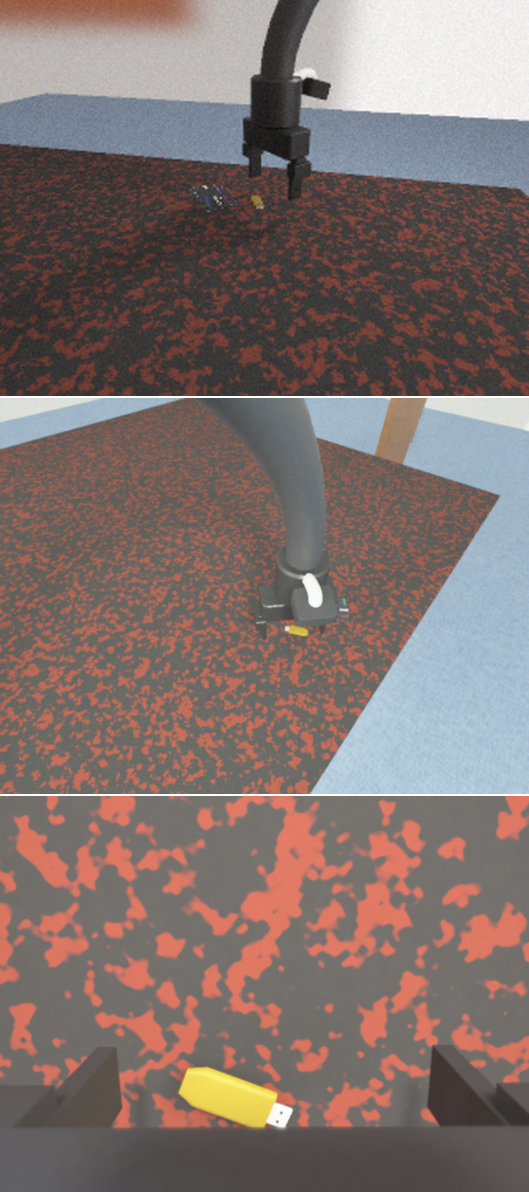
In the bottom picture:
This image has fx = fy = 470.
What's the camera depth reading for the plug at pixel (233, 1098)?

Around 159 millimeters.

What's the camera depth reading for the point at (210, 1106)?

Around 160 millimeters.

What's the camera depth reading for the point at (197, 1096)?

Around 159 millimeters.

